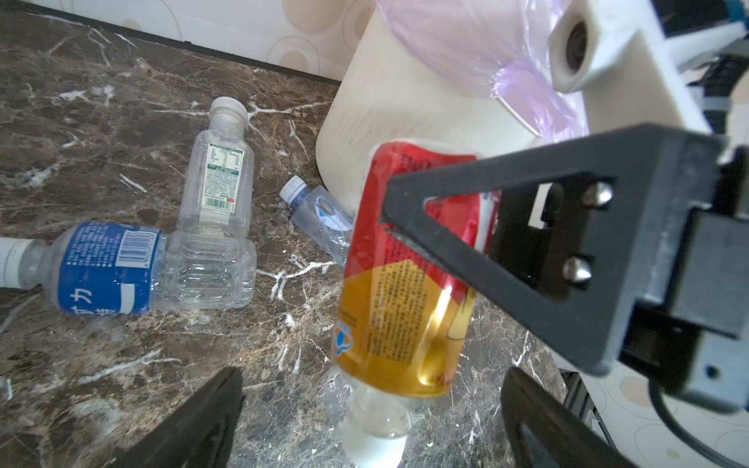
* **side shift to align with the pale lilac bag located at (480, 41) (centimetres; use signs: + is right):** 8.1
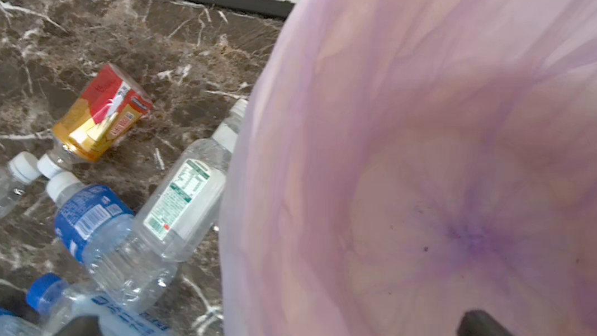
* **side shift to align with the green-and-white label located at (189, 180) (centimetres; positive means right):** -8.3
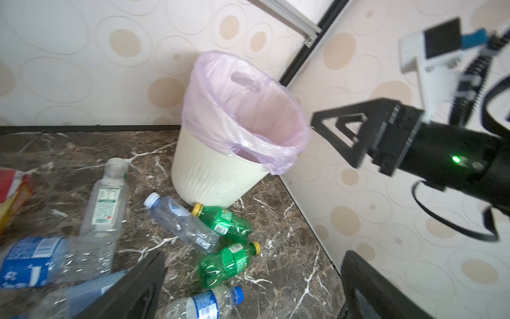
* **side shift to align with the round cream-white ribbed plastic bin located at (213, 177) (centimetres; use signs: + is right):** -8.0
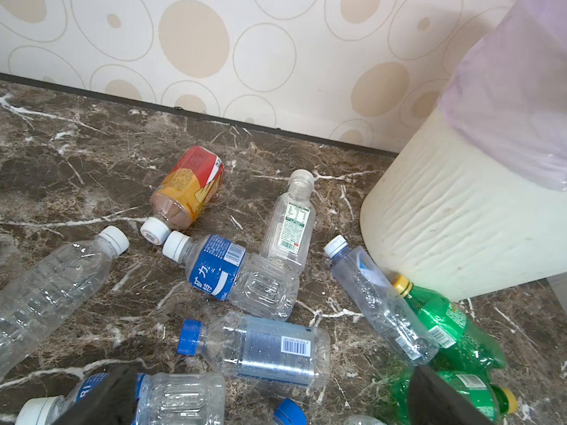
* **side shift to align with the pale lilac bag located at (519, 102) (centimetres; positive means right):** 20.9
